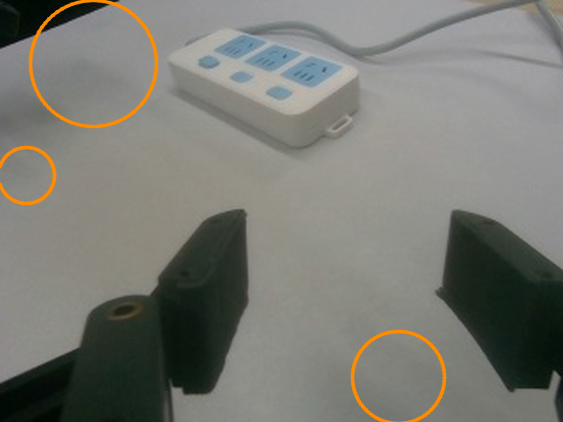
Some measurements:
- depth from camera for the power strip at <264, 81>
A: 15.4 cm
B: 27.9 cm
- B: 27.9 cm
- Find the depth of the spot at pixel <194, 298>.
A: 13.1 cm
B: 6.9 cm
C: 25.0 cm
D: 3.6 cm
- B: 6.9 cm
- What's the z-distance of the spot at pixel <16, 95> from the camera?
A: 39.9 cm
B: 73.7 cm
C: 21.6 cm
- A: 39.9 cm
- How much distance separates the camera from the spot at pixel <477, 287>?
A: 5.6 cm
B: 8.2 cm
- B: 8.2 cm
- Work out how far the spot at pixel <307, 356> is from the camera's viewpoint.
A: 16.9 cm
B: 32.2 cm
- A: 16.9 cm
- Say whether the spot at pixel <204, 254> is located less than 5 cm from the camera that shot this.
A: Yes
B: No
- B: No
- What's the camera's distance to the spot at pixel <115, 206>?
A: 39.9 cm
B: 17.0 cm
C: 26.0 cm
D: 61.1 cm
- C: 26.0 cm
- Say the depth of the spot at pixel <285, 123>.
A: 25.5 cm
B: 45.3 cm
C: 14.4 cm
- A: 25.5 cm
